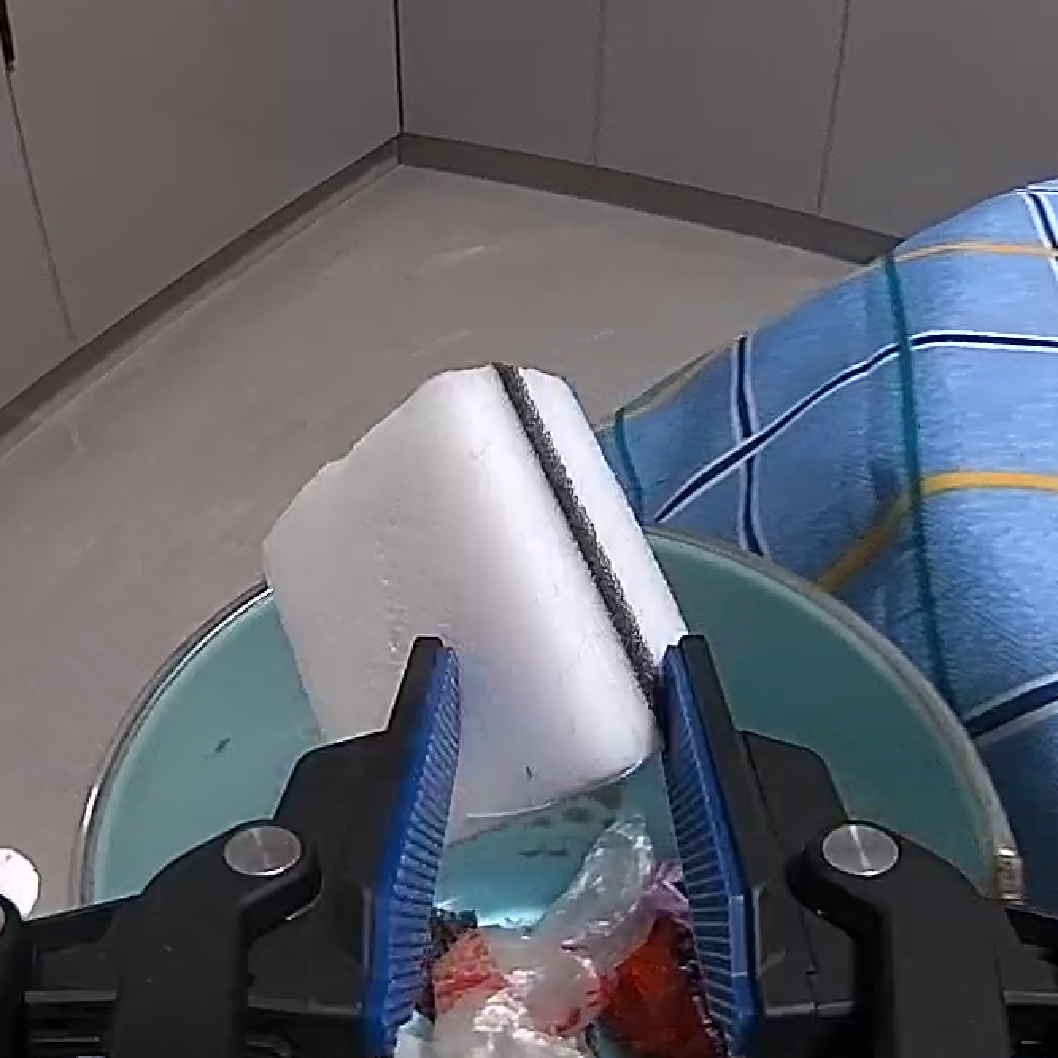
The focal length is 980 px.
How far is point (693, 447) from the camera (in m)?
0.43
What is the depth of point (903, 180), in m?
1.49
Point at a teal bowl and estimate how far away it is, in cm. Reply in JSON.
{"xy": [204, 755], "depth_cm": 25.2}
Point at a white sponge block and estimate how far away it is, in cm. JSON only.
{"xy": [434, 532], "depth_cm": 12.7}
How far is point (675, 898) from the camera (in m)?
0.33
